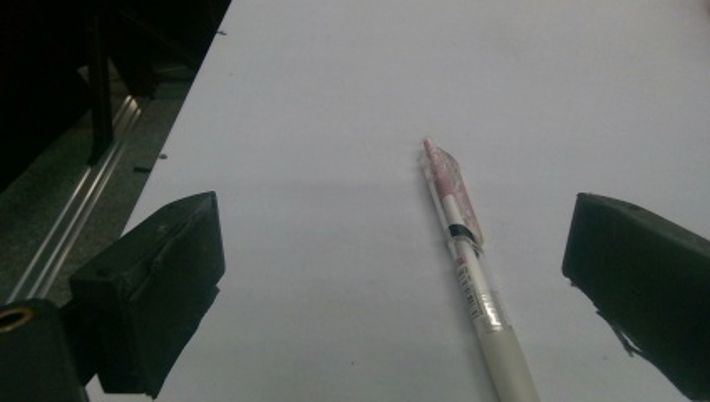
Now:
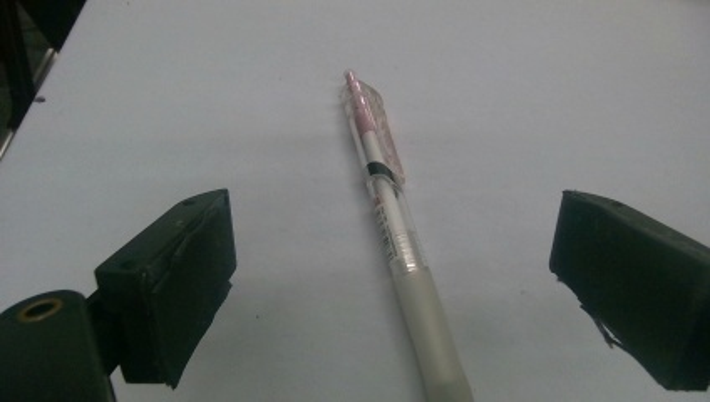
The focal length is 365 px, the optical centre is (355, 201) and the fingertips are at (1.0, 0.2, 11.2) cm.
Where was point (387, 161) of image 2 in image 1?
[467, 223]
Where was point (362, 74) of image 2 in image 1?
[438, 140]
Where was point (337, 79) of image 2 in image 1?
[415, 144]
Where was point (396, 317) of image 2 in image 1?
[481, 374]
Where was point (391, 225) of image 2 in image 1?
[475, 284]
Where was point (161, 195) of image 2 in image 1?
[263, 245]
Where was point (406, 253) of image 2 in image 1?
[491, 312]
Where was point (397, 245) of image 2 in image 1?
[482, 304]
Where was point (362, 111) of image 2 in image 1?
[442, 176]
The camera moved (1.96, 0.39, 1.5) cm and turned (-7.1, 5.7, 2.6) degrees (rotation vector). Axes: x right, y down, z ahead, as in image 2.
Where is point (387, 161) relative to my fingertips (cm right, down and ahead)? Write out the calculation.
Same point in image 1: (467, 223)
Lens distortion: small
Without the rotation = (467, 223) rotated by (7.1, -5.7, -2.6) degrees = (428, 174)
Shift in x = 428 - 387 = 41 px
Pixels from centre = 428 - 355 = 73 px
Depth = (focal length * move right - pixels from centre * move ahead) / shift = (365 * 1.96 - 73 * 1.5) / 41 = (715.4 - 109.5) / 41 = 605.9 / 41 = 14.8 cm
Right of the camera = (x - centre x) * depth / focal length = (387 - 355) * 14.8 / 365 = 1.3 cm
Down from the camera = (y - centre y) * depth / focal length = (161 - 201) * 14.8 / 365 = -1.6 cm
Offset = (right, down, depth) - fingertips = (1.3, -1.6, 14.8) - (1.0, 0.2, 11.2) = (0.3, -1.8, 3.6) cm
If I closed now, would that point be between the fingertips? no
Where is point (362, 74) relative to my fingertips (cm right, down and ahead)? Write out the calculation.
Same point in image 1: (438, 140)
Lens distortion: small
Without the rotation = (438, 140) rotated by (7.1, -5.7, -2.6) degrees = (398, 91)
Shift in x = 398 - 362 = 36 px
Pixels from centre = 398 - 355 = 43 px
Depth = (focal length * move right - pixels from centre * move ahead) / shift = (365 * 1.96 - 43 * 1.5) / 36 = (715.4 - 64.5) / 36 = 650.9 / 36 = 18.1 cm
Right of the camera = (x - centre x) * depth / focal length = (362 - 355) * 18.1 / 365 = 0.3 cm
Down from the camera = (y - centre y) * depth / focal length = (74 - 201) * 18.1 / 365 = -6.3 cm
Offset = (right, down, depth) - fingertips = (0.3, -6.3, 18.1) - (1.0, 0.2, 11.2) = (-0.7, -6.5, 6.9) cm
If I closed now, would that point be between the fingertips? no
